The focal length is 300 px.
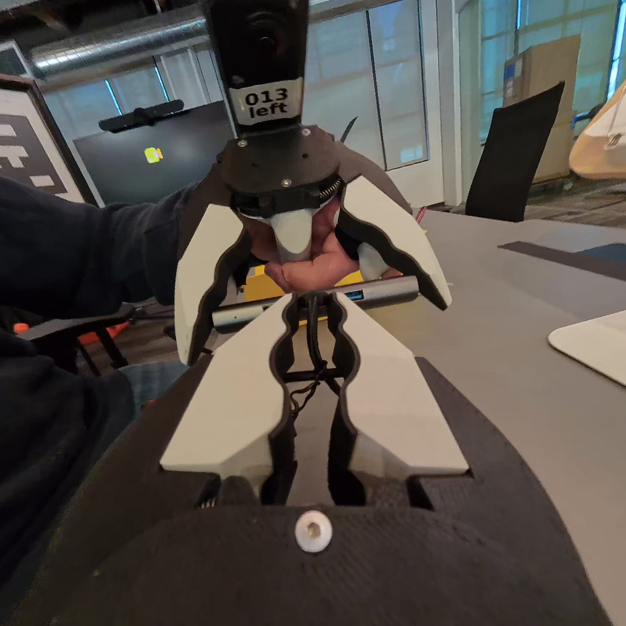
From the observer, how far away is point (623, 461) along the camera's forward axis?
0.619 ft

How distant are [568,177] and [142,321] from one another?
5.675 metres

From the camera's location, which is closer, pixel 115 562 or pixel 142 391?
pixel 115 562

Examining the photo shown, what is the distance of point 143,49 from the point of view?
145.38 inches

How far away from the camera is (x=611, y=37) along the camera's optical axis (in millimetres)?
4194

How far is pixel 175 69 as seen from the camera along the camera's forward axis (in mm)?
4092

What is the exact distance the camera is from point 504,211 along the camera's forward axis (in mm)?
1146

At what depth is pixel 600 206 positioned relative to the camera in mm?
3052

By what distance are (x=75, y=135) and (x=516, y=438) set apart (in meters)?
5.745

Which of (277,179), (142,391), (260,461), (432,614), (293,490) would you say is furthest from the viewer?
(142,391)

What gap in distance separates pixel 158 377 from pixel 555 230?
0.804m

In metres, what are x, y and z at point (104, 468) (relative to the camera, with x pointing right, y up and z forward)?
(-0.043, -0.032, 0.061)

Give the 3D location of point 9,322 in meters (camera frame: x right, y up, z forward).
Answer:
(-1.228, -0.042, 1.212)

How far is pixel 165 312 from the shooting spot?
326.7cm

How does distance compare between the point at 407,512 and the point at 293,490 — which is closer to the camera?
the point at 407,512

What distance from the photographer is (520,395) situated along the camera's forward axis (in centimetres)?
25.8

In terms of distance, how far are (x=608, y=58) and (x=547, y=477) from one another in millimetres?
6658

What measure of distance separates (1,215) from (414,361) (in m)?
0.414

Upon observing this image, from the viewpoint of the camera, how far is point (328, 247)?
22.3 centimetres

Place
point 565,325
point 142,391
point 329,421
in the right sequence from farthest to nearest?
point 142,391, point 565,325, point 329,421

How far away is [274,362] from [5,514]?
28.2 centimetres

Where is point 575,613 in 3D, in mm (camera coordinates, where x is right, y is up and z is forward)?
(39, -45, 43)

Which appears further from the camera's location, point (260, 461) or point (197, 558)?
point (260, 461)
